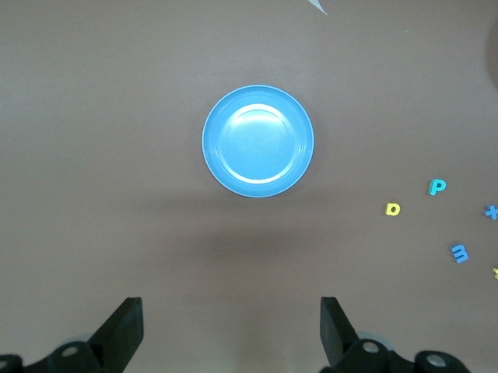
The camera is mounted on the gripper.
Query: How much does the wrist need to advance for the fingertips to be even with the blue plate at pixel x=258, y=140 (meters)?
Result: Roughly 0.398 meters
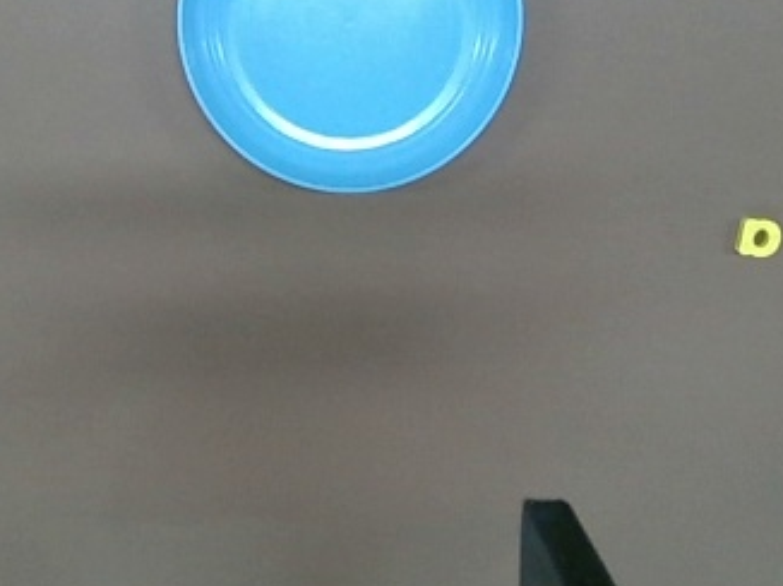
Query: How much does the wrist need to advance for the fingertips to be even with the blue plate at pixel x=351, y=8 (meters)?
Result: Roughly 0.398 meters
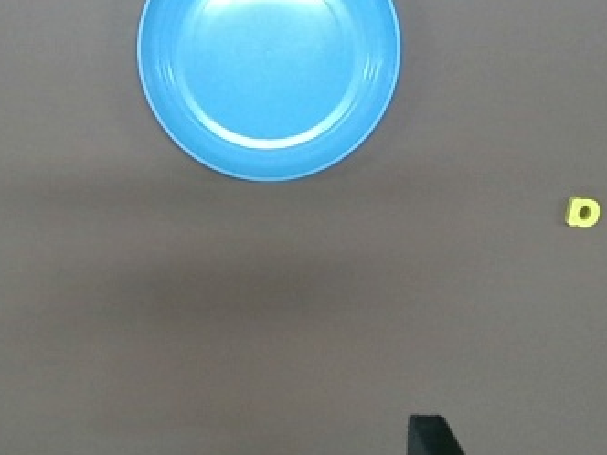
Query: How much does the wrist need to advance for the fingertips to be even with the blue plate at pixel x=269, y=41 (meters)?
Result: Roughly 0.397 meters
